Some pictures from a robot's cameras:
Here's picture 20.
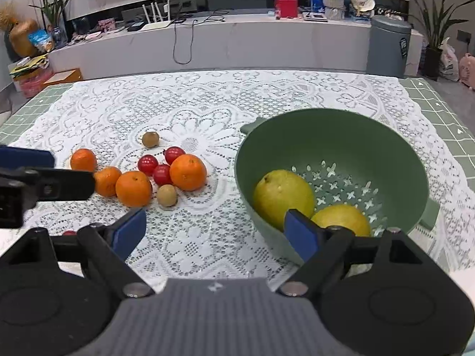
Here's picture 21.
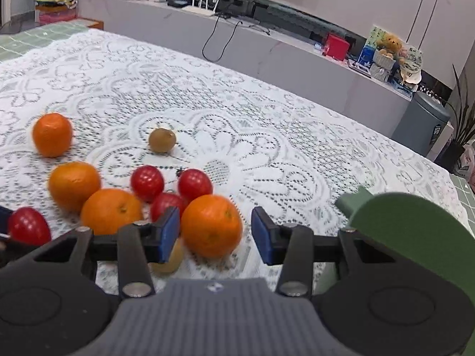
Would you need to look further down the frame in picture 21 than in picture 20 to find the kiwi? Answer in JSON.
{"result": "no"}
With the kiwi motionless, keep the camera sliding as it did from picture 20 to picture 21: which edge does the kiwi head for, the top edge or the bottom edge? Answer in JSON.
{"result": "the top edge"}
